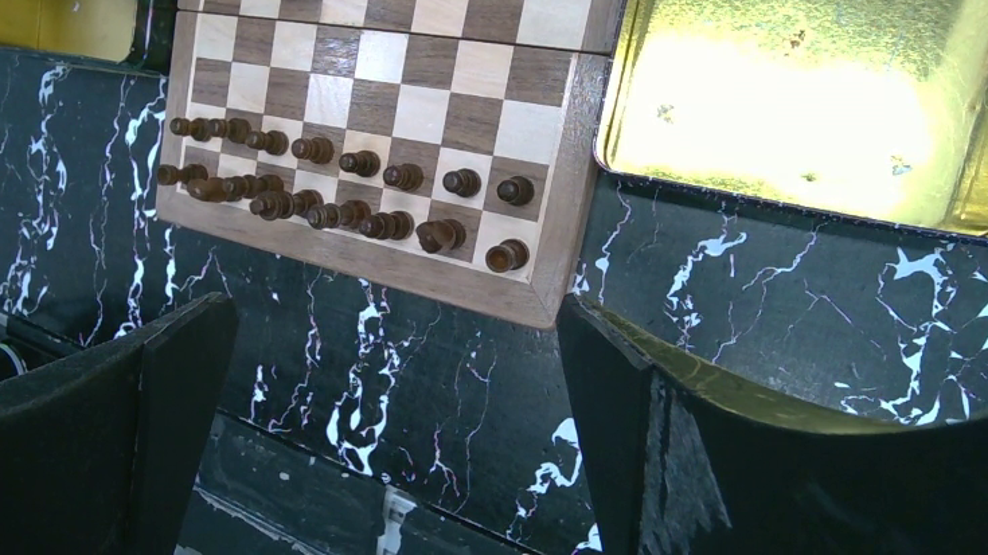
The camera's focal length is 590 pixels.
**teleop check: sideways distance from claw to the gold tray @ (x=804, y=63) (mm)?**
Something like 190 mm right.

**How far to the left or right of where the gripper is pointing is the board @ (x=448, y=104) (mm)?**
Roughly 24 mm right.

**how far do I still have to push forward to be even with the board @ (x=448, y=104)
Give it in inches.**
Around 7.0 in forward.

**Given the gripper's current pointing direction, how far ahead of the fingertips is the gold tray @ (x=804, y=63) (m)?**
Around 0.154 m forward.

